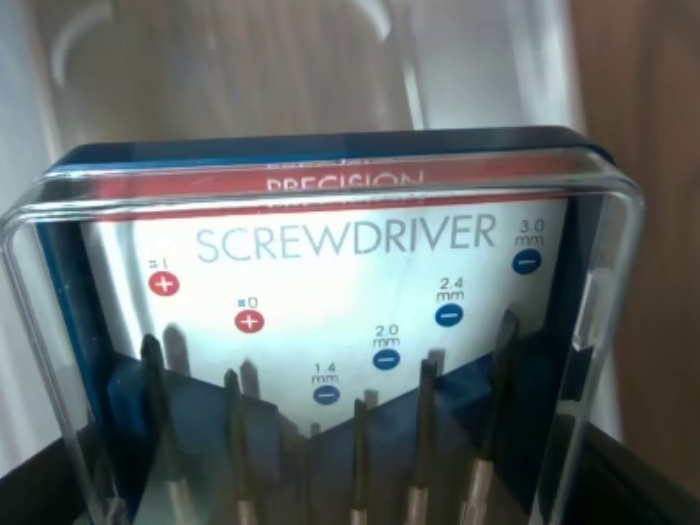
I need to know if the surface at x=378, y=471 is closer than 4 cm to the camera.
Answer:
No.
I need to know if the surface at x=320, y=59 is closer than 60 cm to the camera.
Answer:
Yes.
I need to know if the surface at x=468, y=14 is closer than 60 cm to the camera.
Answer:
Yes.
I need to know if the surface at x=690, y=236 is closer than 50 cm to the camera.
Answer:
Yes.
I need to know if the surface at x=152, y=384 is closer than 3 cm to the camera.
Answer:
No.
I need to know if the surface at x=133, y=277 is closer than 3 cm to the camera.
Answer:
No.
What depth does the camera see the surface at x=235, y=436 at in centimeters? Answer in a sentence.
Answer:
The estimated depth of the surface at x=235, y=436 from the camera is 7.9 cm.
